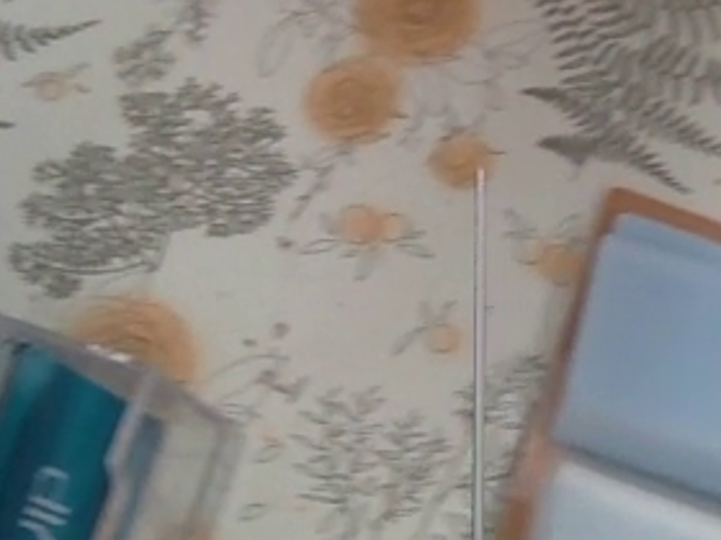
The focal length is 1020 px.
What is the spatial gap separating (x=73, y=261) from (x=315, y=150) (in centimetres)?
7.7

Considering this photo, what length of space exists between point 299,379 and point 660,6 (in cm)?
17.8

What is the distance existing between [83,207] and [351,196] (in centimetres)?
7.7

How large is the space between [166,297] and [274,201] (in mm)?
42

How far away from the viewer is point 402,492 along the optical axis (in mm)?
272

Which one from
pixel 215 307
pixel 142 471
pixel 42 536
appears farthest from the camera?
pixel 215 307

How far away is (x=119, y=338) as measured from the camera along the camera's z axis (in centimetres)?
28.5

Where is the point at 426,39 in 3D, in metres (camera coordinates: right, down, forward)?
(0.022, -0.075, 0.327)

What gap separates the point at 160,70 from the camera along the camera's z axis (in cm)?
31.8

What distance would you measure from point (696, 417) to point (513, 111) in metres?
0.11

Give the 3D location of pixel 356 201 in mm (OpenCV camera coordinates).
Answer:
(-1, -20, 304)

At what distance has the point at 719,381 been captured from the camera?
0.27 m

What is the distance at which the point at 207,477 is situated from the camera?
27.1 centimetres

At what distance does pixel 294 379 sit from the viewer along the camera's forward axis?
0.28 metres

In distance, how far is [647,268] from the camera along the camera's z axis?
0.28m

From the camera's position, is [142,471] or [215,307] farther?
[215,307]

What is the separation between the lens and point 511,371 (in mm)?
286

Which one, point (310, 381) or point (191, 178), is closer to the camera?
point (310, 381)

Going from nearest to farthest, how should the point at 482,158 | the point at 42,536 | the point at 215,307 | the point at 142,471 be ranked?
1. the point at 42,536
2. the point at 142,471
3. the point at 215,307
4. the point at 482,158

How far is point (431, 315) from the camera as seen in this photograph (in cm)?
29.1

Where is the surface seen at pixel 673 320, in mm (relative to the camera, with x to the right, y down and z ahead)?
(88, 14, 280)

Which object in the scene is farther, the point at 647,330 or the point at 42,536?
the point at 647,330

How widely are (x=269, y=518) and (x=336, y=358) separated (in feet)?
0.15
